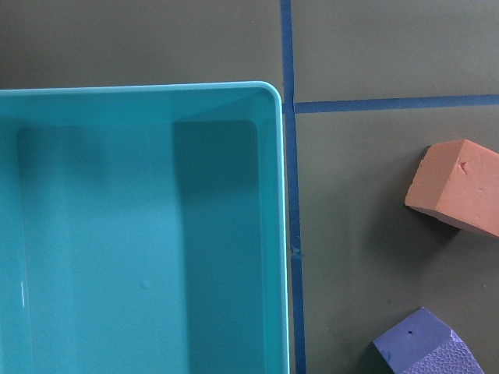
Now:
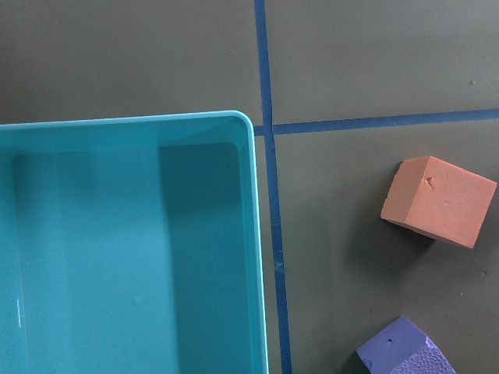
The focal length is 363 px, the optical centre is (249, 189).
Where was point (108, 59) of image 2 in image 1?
[120, 27]
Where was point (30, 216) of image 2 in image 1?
[34, 193]
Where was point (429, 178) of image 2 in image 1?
[463, 163]
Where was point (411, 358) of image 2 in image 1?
[435, 351]
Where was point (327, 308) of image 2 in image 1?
[344, 297]
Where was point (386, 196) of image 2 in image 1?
[411, 182]
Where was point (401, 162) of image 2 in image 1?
[428, 146]
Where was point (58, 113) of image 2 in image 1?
[65, 84]
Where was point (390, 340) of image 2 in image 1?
[410, 332]
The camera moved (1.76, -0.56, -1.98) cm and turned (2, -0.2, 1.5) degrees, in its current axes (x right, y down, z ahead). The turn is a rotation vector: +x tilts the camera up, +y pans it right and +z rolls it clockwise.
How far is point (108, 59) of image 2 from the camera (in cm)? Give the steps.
In image 1: (120, 27)
Lens distortion: small
Corrected for the turn = (120, 27) rotated by (-2, 0.2, -1.5) degrees = (119, 45)
Shift in y = 45 - 59 = -14 px
Pixels from centre = 45 - 189 = -144 px
Depth = (focal length · move down - pixels from centre · move ahead) / shift = (363 · (-0.56) - (-144) · (-1.98)) / (-14) = (-203.28 - 285.12) / (-14) = -488.4 / (-14) = 34.9 cm
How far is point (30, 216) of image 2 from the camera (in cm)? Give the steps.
In image 1: (34, 193)
Lens distortion: small
Corrected for the turn = (34, 193) rotated by (-2, 0.2, -1.5) degrees = (36, 211)
Shift in x = 36 - 30 = 6 px, too small to triangulate
Depth by eye ≈ 35.4 cm
